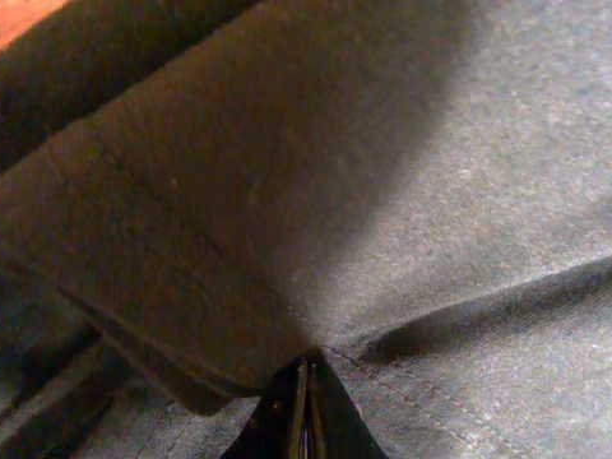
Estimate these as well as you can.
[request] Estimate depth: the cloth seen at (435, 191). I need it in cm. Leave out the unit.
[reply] 9.1
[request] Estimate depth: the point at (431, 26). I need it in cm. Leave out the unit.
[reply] 7.4
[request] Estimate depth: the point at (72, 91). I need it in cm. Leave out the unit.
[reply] 7.7
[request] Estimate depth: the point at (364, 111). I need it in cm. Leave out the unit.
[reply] 8.1
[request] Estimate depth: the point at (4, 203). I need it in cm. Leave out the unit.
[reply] 7.7
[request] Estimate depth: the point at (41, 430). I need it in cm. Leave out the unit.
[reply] 10.6
